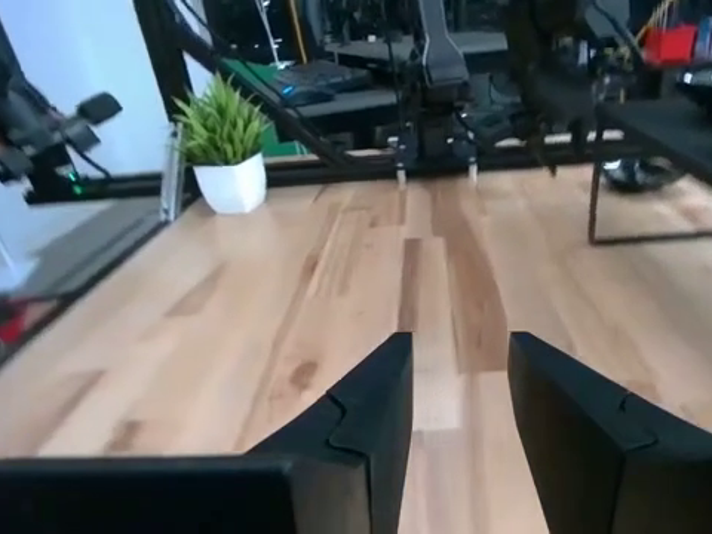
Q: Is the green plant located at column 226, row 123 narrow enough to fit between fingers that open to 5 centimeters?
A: no
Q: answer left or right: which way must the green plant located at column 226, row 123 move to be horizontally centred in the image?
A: right
